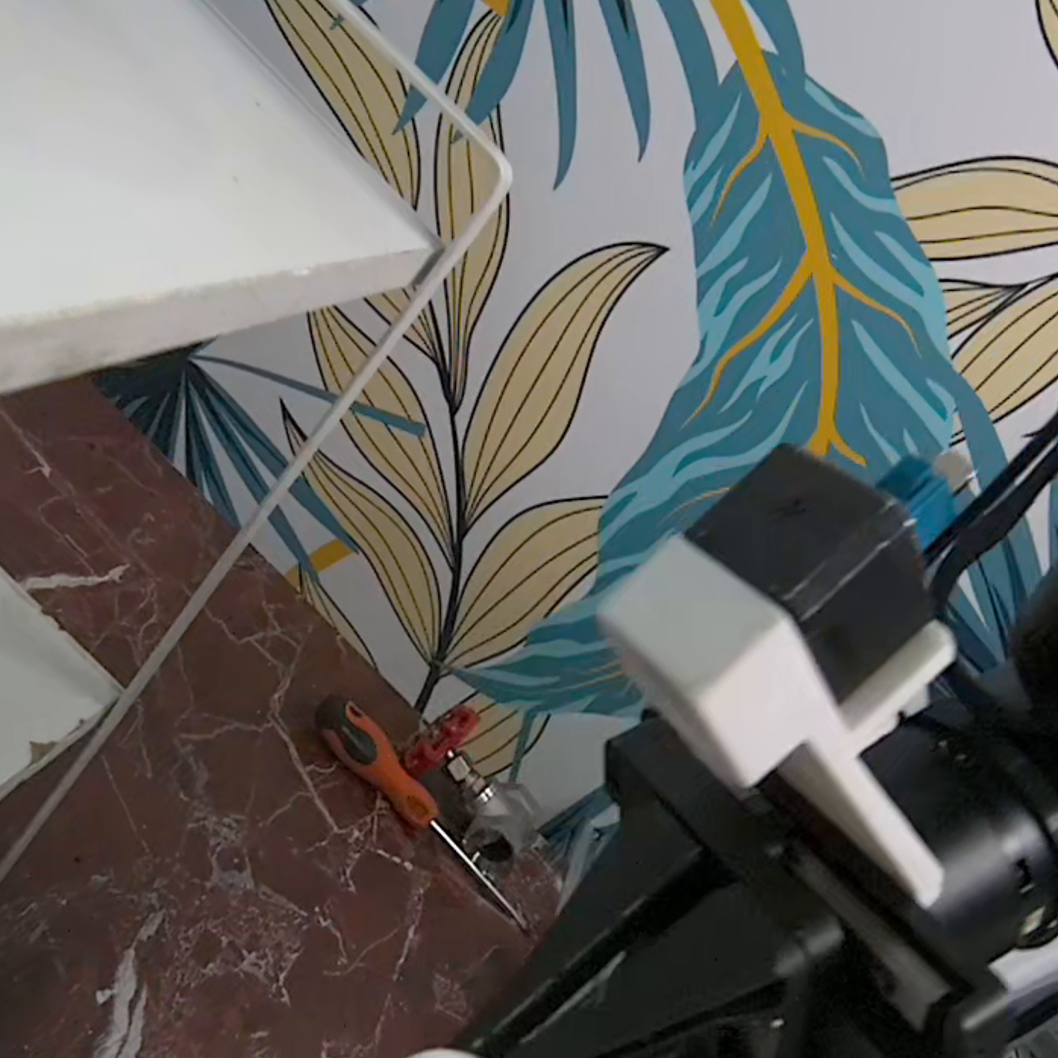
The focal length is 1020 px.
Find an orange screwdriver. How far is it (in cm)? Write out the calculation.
Pixel: (359, 746)
Endpoints: (322, 701), (517, 924)
Apparent size = √((517 - 322)² + (924 - 701)²) = 296 px
True size ≈ 19.1 cm
Depth = focal length × true size / apparent size = 1020 × 19.1 / 296 = 65.8 cm
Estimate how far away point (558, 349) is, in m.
0.691
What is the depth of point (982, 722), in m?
0.244
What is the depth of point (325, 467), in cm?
77.7
